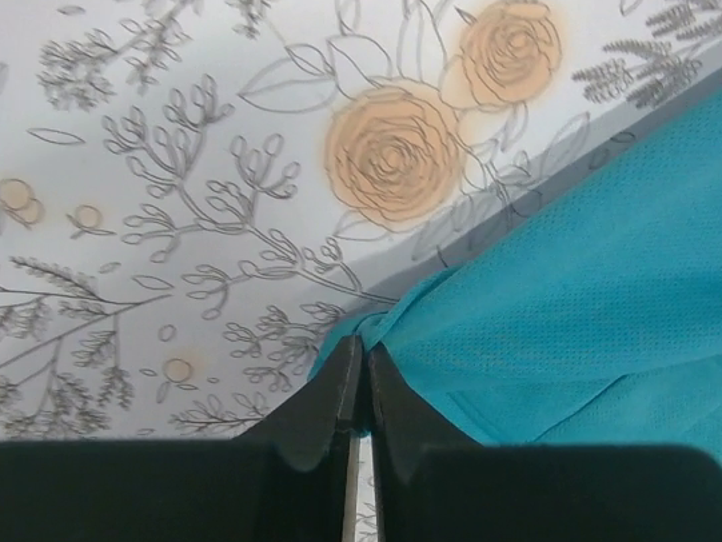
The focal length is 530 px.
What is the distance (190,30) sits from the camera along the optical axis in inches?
5.33

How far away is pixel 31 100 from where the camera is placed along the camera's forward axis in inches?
5.50

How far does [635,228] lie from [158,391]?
155 millimetres

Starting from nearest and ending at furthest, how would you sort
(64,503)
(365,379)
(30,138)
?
(64,503) → (365,379) → (30,138)

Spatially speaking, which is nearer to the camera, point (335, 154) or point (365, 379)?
point (365, 379)

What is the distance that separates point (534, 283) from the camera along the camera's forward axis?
147mm

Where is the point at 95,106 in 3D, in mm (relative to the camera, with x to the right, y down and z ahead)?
(-71, -44, 141)

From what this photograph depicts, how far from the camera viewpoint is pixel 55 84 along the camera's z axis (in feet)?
0.455

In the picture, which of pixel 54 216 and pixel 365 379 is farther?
pixel 54 216

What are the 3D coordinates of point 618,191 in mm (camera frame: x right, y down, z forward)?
(70, -21, 141)

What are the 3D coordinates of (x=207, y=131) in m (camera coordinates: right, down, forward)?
(-0.042, -0.038, 0.144)

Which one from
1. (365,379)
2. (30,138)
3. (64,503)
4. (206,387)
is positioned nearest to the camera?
(64,503)

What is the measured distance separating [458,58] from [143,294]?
11.4 centimetres

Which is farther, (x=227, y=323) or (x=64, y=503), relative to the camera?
(x=227, y=323)

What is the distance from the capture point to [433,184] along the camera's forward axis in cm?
15.2

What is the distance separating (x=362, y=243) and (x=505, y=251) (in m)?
0.041

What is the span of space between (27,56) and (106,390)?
0.101 metres

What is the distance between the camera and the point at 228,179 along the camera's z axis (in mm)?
149

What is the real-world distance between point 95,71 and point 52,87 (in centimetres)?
1.2

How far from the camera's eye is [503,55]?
0.461 feet

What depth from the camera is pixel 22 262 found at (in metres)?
0.155

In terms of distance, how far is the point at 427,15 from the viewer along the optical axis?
136mm

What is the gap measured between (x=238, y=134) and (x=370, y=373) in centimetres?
7.6
